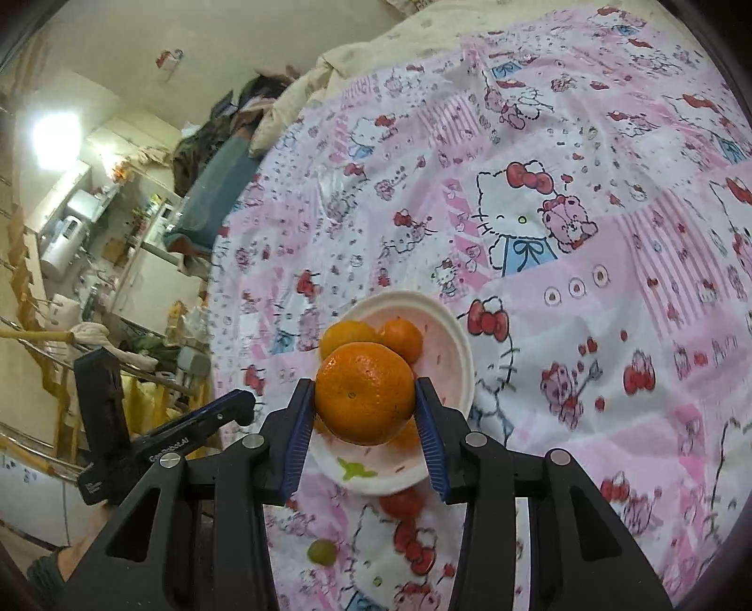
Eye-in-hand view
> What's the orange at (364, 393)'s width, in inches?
Something like 1.5 inches.
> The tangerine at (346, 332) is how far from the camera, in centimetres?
Approximately 27.9 centimetres.
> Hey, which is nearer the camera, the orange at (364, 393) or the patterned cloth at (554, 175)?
I'd say the orange.
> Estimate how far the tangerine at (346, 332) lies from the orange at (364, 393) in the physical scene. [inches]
The distance is about 6.9 inches.
